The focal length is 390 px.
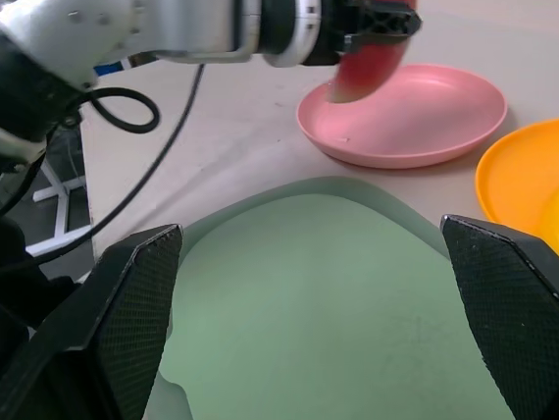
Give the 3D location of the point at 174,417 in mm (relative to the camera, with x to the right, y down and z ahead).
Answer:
(-57, 112, 207)

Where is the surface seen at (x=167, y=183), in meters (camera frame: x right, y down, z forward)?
(-0.109, -0.025, 0.376)

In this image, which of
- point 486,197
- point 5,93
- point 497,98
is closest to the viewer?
point 5,93

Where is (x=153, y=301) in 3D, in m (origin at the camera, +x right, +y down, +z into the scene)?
(-0.026, 0.019, 0.079)

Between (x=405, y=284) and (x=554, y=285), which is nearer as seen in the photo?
(x=554, y=285)

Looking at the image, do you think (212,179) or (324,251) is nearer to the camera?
(324,251)

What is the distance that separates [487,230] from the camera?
0.08m

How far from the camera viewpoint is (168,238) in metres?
0.09

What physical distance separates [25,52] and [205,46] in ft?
0.29

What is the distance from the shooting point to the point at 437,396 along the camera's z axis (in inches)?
7.42

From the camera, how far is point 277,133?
41.8cm

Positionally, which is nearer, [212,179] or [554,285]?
[554,285]

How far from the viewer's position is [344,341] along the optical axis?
0.22 meters

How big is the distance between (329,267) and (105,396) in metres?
0.21

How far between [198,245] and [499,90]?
312mm

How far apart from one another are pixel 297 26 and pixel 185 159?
0.22m

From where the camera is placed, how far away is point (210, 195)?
0.35m

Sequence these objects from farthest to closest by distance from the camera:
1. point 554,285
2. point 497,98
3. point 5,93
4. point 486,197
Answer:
1. point 497,98
2. point 486,197
3. point 5,93
4. point 554,285

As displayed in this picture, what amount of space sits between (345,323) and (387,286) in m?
0.04

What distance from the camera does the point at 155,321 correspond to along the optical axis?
0.08 metres

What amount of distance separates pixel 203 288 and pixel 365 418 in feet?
0.44

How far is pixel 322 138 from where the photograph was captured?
1.251 feet

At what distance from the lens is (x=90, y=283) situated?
0.219 feet
